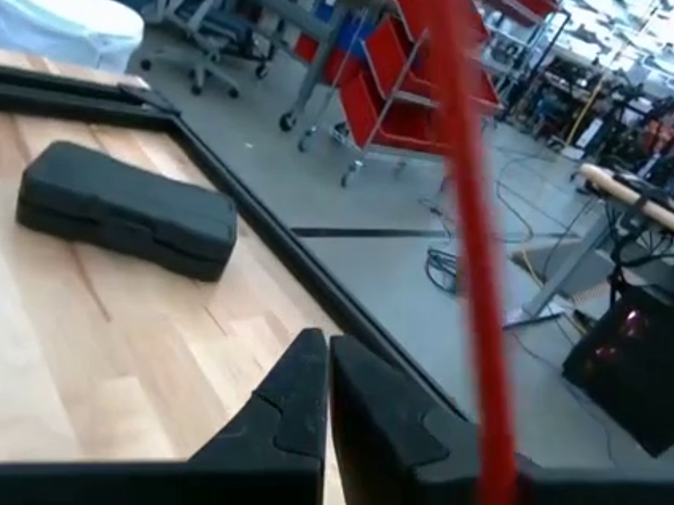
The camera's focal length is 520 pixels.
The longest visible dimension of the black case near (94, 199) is 6.1 inches.
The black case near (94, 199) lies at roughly 14.4 inches from the camera.
